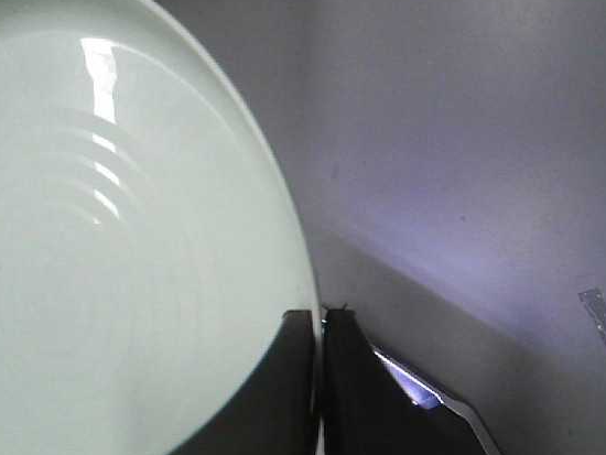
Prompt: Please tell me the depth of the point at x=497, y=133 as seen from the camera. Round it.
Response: Estimated at 102 cm.

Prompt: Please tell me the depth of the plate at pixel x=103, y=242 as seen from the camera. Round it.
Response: Estimated at 15 cm.

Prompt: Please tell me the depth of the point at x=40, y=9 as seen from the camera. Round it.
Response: Estimated at 15 cm.

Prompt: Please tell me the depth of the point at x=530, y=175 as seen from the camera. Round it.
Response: Estimated at 101 cm.

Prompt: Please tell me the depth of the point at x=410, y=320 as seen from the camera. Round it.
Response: Estimated at 107 cm.

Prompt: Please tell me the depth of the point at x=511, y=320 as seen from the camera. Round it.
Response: Estimated at 102 cm.

